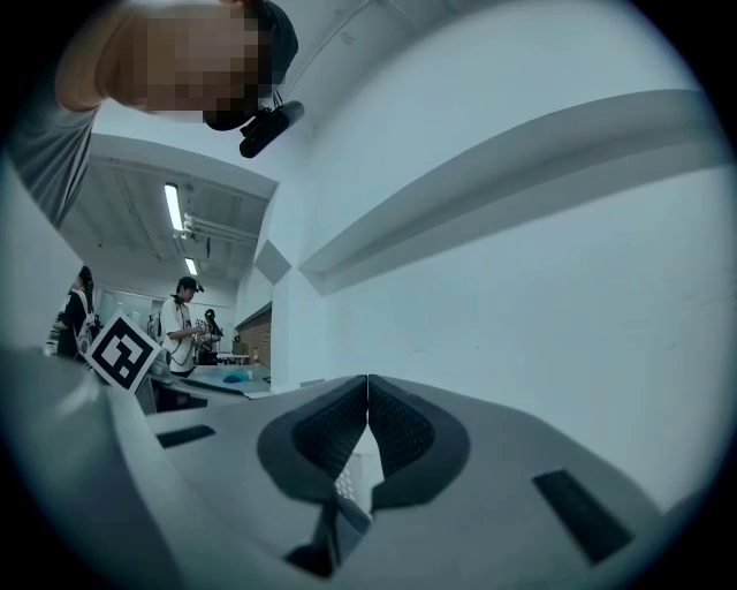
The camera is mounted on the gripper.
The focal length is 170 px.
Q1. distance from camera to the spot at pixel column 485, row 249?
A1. 41.4 cm.

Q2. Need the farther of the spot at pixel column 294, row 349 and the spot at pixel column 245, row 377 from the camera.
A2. The spot at pixel column 245, row 377.

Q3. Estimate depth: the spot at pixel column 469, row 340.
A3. 41.6 cm.

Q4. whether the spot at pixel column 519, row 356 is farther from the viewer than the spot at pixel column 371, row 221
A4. No.

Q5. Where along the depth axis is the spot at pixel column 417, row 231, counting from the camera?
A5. 57.4 cm.

